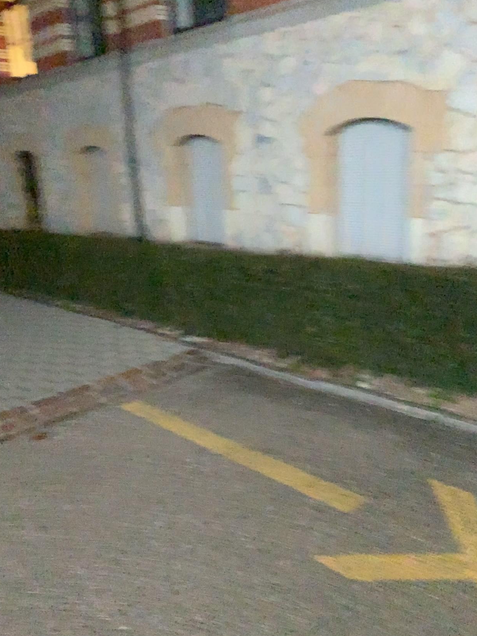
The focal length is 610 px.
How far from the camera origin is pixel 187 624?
206 cm

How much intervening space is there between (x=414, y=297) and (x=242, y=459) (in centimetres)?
133

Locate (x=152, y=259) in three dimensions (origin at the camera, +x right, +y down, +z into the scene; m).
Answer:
(-0.70, -0.47, 5.00)

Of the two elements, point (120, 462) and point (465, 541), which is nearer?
point (465, 541)

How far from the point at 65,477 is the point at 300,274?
1874mm

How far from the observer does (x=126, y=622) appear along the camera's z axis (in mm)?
2092

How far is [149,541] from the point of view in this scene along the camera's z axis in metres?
2.55

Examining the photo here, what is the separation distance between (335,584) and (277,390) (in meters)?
1.94

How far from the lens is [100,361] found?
4.75m

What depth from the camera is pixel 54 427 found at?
3.81 meters

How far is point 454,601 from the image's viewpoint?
2.08 m

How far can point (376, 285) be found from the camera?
3637 mm

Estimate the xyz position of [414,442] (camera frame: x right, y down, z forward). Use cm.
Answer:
(92, 66, 323)

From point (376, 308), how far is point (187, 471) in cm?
148

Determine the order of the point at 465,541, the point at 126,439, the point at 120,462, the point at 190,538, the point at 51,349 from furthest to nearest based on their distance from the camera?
1. the point at 51,349
2. the point at 126,439
3. the point at 120,462
4. the point at 190,538
5. the point at 465,541

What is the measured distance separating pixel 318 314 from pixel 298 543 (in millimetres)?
1829

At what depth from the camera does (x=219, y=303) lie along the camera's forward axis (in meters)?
4.56

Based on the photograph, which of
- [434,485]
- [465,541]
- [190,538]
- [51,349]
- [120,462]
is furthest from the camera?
[51,349]

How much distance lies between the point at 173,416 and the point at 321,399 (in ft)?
3.07

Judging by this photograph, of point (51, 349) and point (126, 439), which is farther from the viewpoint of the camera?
point (51, 349)

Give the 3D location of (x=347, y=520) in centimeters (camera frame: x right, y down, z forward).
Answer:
(46, 85, 257)

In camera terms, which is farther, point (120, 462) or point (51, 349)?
point (51, 349)

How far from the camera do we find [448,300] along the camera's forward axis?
3.38m
